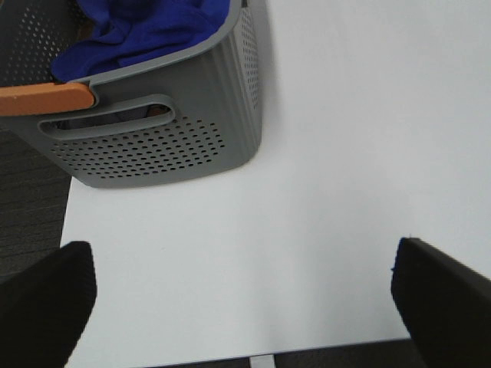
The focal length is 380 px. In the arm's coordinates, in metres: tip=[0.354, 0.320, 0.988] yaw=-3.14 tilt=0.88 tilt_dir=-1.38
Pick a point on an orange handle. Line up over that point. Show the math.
Orange handle: at (45, 98)
Spot straight below the gripper: (299, 337)
Offset right in the picture ≈ -0.168 m
Offset up in the picture ≈ 0.152 m
Picture right, in the arm's axes = (cos(yaw), sin(yaw)) = (cos(-3.14), sin(-3.14)) = (-1.000, -0.002)
Picture up, in the arm's axes = (-sin(yaw), cos(yaw)) = (0.002, -1.000)
Move = offset right × picture right + offset up × picture up = -0.168 × (-1.000, -0.002) + 0.152 × (0.002, -1.000) = (0.168, -0.152) m
Goal = tip + move = (0.354, 0.320) + (0.168, -0.152) = (0.522, 0.168) m
Distance to move = √(0.168² + (-0.152)²) = 0.227 m
Already lined up (within 0.02 m)? 0.227 ≥ 0.02, so no
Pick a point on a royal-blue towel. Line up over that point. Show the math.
Royal-blue towel: at (146, 31)
Spot straight below the gripper: (299, 337)
Offset right in the picture ≈ -0.163 m
Offset up in the picture ≈ 0.347 m
Picture right, in the arm's axes = (cos(yaw), sin(yaw)) = (cos(-3.14), sin(-3.14)) = (-1.000, -0.002)
Picture up, in the arm's axes = (-sin(yaw), cos(yaw)) = (0.002, -1.000)
Move = offset right × picture right + offset up × picture up = -0.163 × (-1.000, -0.002) + 0.347 × (0.002, -1.000) = (0.164, -0.347) m
Goal = tip + move = (0.354, 0.320) + (0.164, -0.347) = (0.518, -0.027) m
Distance to move = √(0.164² + (-0.347)²) = 0.384 m
Already lined up (within 0.02 m)? 0.384 ≥ 0.02, so no
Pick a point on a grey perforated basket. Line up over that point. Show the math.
Grey perforated basket: at (161, 146)
Spot straight below the gripper: (299, 337)
Offset right in the picture ≈ -0.118 m
Offset up in the picture ≈ 0.165 m
Picture right, in the arm's axes = (cos(yaw), sin(yaw)) = (cos(-3.14), sin(-3.14)) = (-1.000, -0.002)
Picture up, in the arm's axes = (-sin(yaw), cos(yaw)) = (0.002, -1.000)
Move = offset right × picture right + offset up × picture up = -0.118 × (-1.000, -0.002) + 0.165 × (0.002, -1.000) = (0.118, -0.165) m
Goal = tip + move = (0.354, 0.320) + (0.118, -0.165) = (0.472, 0.155) m
Distance to move = √(0.118² + (-0.165)²) = 0.203 m
Already lined up (within 0.02 m)? 0.203 ≥ 0.02, so no
